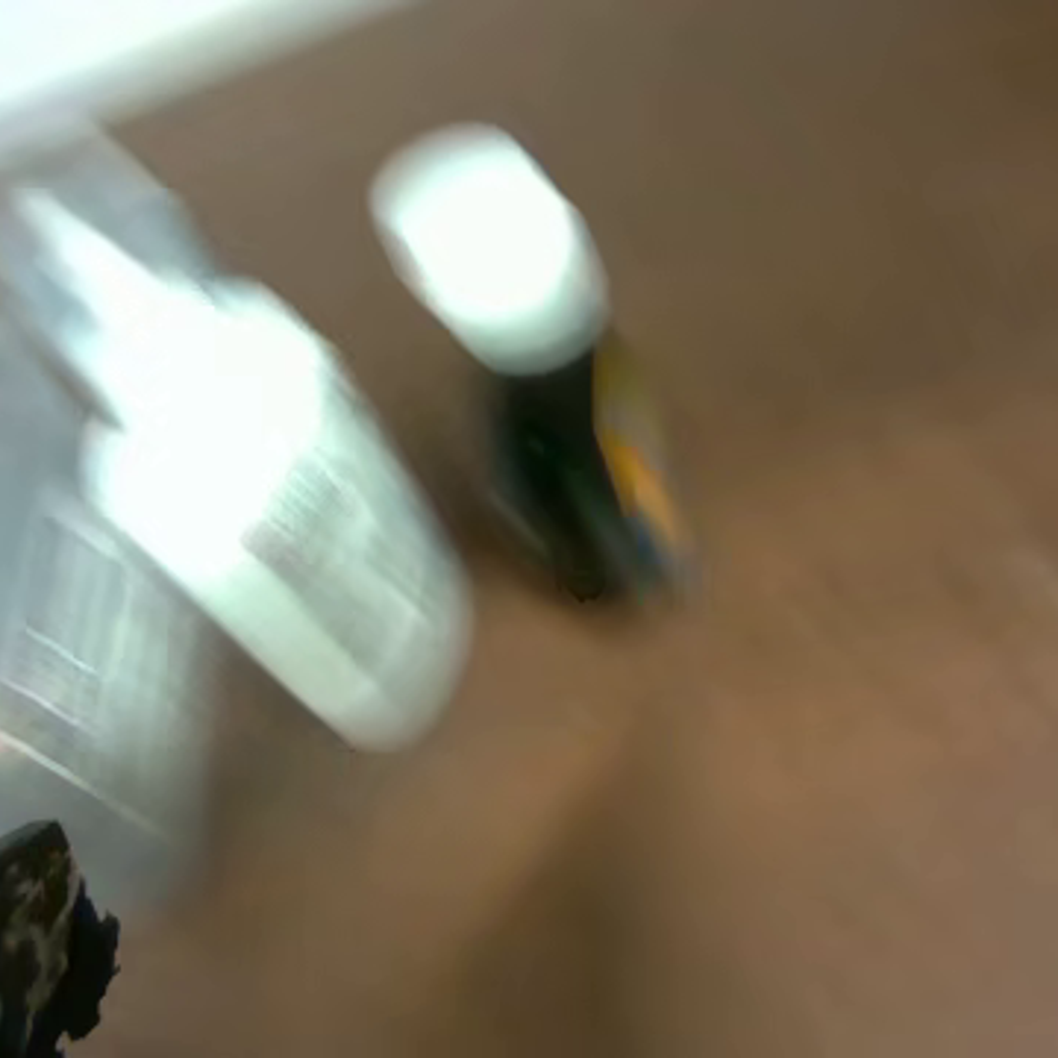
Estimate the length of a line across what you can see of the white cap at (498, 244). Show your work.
Actual size ≈ 3.1 cm
Edge pixels: (427, 304), (560, 193)
Apparent size = √((560 - 427)² + (304 - 193)²) = 173 px
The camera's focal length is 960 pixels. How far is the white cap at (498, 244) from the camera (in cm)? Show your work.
Depth = focal length · actual size / apparent size = 960 · 3.1 / 173 = 17.2 cm
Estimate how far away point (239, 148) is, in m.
0.462
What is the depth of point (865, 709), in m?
0.213
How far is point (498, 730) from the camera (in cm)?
23.7
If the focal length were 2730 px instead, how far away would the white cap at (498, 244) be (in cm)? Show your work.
Depth = focal length · actual size / apparent size = 2730 · 3.1 / 173 = 48.9 cm
